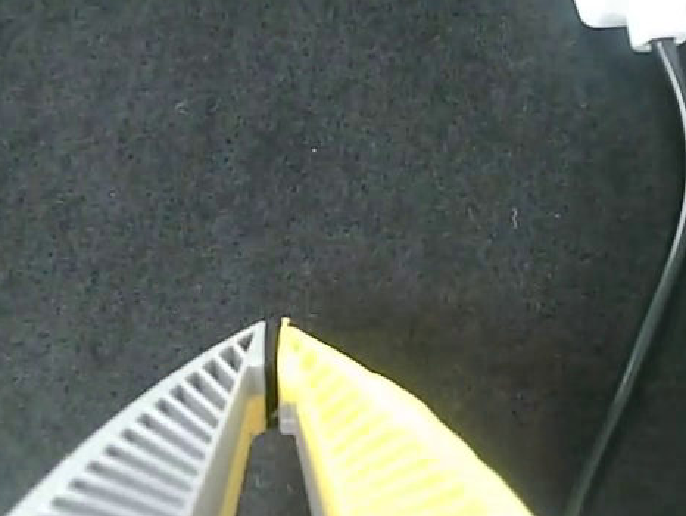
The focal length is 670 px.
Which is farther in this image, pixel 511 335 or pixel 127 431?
pixel 511 335

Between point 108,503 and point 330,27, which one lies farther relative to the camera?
point 330,27

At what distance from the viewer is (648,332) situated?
148 mm

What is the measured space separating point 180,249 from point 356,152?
46mm

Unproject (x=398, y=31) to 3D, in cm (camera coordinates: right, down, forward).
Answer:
(1.3, -5.3, 15.7)

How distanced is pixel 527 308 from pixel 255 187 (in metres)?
0.07

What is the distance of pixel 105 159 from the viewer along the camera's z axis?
0.15 m

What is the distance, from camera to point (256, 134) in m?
0.15

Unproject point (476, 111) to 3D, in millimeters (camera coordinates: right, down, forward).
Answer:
(30, -34, 154)

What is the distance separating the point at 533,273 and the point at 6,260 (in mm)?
117

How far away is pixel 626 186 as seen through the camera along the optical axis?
153 millimetres

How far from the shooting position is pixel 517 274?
149 millimetres

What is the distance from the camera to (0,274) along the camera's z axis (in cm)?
14.7

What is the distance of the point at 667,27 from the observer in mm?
144

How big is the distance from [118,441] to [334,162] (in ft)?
0.27

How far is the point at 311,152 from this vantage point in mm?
152

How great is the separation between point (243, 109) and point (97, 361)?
0.214 feet

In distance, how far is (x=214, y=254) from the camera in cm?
14.8

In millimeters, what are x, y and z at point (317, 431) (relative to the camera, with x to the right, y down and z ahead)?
(-4, 26, 102)

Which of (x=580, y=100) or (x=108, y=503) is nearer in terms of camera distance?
(x=108, y=503)

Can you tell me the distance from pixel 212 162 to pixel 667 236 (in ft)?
0.34
